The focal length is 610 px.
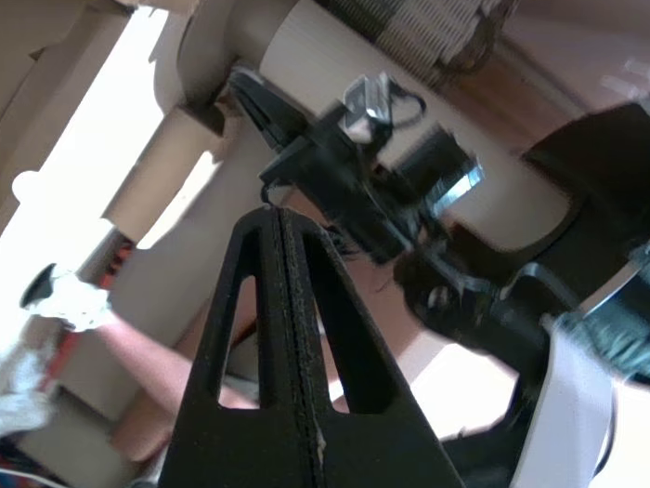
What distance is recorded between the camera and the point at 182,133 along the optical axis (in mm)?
1052

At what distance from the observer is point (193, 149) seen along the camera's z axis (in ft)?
3.476

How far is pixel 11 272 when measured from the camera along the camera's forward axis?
0.902 meters

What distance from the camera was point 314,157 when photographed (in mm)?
528

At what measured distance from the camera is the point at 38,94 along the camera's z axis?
39.9 centimetres

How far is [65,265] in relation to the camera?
1.218 meters

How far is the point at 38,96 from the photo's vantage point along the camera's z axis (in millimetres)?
399

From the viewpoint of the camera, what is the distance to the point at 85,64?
15.67 inches

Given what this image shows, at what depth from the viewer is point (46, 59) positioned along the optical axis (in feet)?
1.297
